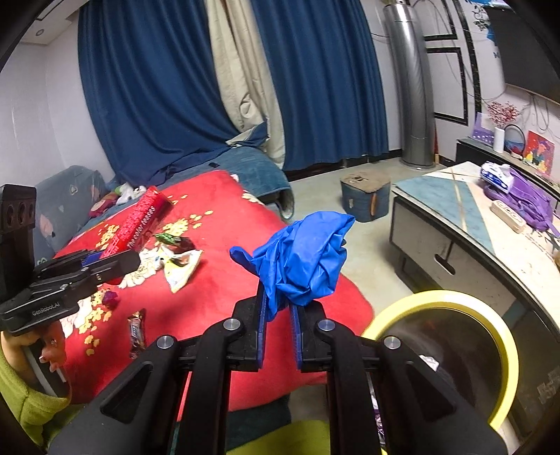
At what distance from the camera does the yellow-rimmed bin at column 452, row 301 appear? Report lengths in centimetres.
23.3

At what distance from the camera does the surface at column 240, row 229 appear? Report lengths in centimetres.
38.4

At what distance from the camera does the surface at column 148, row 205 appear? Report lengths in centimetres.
15.0

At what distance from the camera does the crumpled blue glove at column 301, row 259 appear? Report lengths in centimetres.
8.6

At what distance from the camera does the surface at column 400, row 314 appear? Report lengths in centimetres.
25.5

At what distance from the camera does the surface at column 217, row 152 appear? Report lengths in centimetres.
155.5

